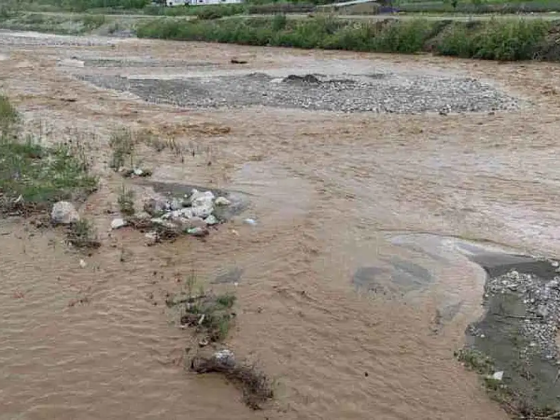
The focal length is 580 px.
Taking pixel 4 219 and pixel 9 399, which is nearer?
pixel 9 399

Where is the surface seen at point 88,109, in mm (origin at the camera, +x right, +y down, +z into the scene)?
(-7524, -3963, 22884)

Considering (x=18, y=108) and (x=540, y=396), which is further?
(x=18, y=108)

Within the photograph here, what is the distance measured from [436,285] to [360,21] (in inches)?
1532

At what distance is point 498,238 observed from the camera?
10875 mm

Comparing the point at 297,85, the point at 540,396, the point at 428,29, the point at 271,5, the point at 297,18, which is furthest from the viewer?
the point at 271,5

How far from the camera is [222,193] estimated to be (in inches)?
516

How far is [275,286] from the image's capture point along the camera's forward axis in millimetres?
9184

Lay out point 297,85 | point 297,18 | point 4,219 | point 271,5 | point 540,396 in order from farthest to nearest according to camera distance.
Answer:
point 271,5 → point 297,18 → point 297,85 → point 4,219 → point 540,396

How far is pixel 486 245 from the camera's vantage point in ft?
34.8

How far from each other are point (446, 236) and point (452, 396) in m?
4.83

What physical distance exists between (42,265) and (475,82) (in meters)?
22.4

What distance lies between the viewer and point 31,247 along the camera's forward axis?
33.9 ft

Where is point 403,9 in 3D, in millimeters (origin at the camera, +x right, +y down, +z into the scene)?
(11918, -19292, 55311)

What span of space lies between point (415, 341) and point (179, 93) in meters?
20.3

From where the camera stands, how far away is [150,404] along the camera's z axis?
664 centimetres

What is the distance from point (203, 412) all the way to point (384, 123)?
1504cm

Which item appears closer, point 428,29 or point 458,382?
point 458,382

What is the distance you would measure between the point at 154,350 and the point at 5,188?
7007 millimetres

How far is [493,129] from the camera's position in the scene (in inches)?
737

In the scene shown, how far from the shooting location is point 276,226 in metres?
11.5

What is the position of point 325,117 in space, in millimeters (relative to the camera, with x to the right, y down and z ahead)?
(1631, -3328, 20825)

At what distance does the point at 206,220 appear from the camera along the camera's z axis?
1138 cm
